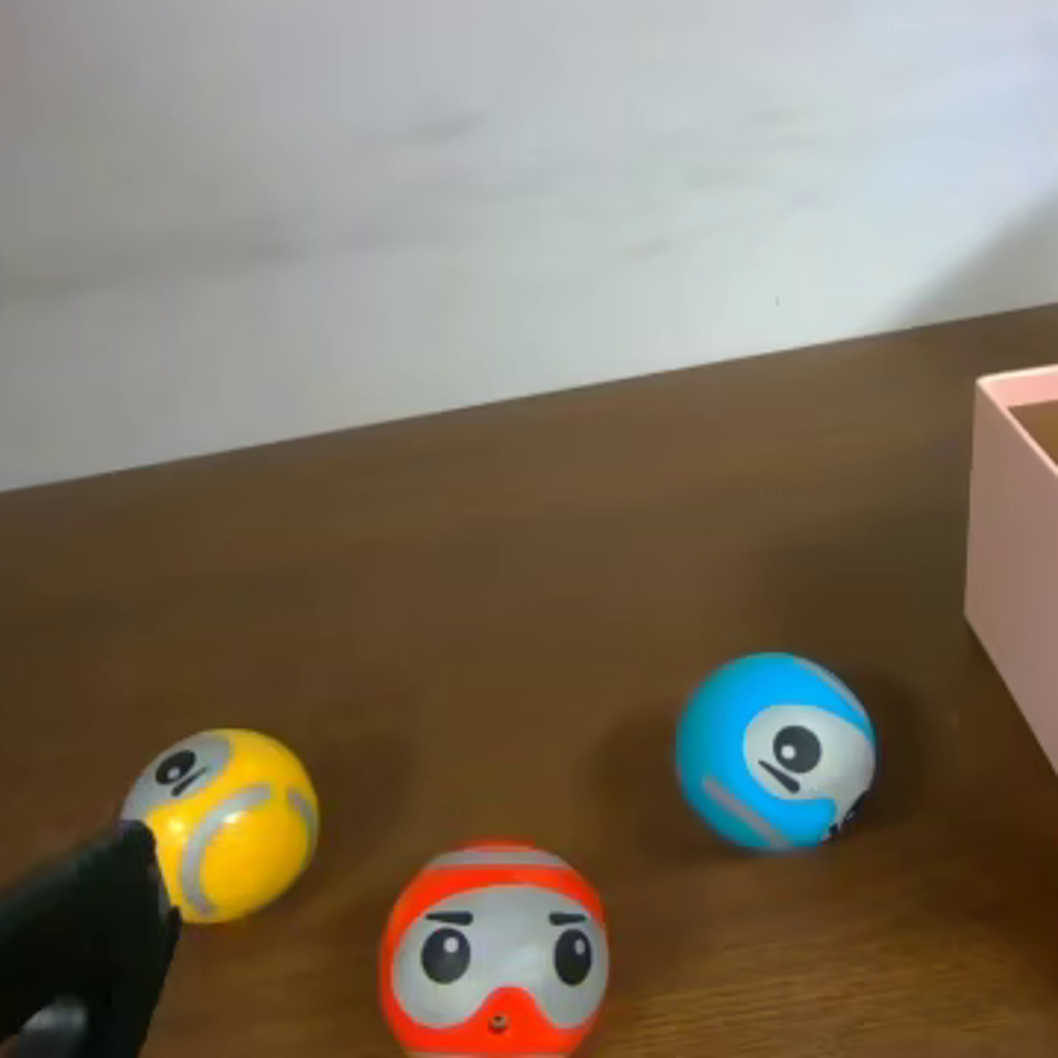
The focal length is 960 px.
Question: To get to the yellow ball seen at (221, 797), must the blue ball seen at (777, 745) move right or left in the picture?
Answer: left

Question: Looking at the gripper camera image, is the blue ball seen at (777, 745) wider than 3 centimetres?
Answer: yep

